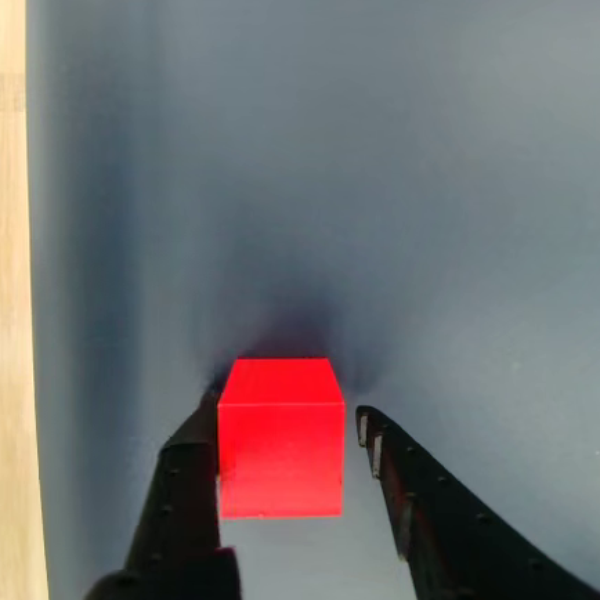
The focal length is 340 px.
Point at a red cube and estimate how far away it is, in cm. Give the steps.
Position in the image: (282, 434)
Opposite edges: (217, 438), (344, 438)
Apparent size = 344 − 217 = 127 px
Physical size ≈ 3.5 cm
Distance = focal length × physical size ÷ apparent size = 340 × 3.5 ÷ 127 = 9.4 cm
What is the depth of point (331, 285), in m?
0.131
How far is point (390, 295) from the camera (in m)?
0.131
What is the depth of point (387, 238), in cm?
12.9
